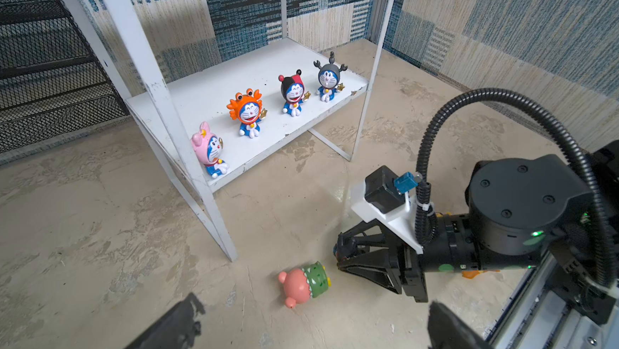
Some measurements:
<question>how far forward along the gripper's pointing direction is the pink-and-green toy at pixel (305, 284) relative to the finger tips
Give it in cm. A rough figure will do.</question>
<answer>16</answer>
